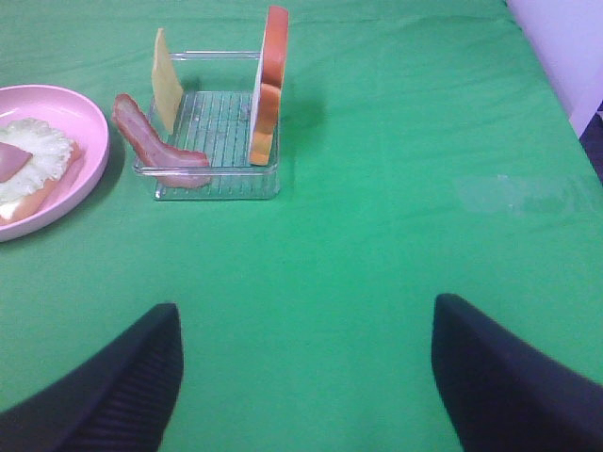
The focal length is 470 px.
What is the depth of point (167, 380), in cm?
10.6
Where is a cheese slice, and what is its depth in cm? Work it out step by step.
Pixel: (168, 89)
Endpoints: (157, 31), (174, 123)
Size in the image = sqrt((174 - 157)**2 + (123 - 31)**2) = 94 px
Real size ~ 9.7 cm
Distance from the camera = focal length * real size / size in the image = 470 * 9.7 / 94 = 48.5 cm
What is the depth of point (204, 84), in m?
0.583
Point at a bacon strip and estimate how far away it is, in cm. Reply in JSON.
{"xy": [155, 154], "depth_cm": 44.7}
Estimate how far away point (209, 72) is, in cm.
59.7
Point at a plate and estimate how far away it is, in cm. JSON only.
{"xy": [70, 112], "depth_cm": 52.6}
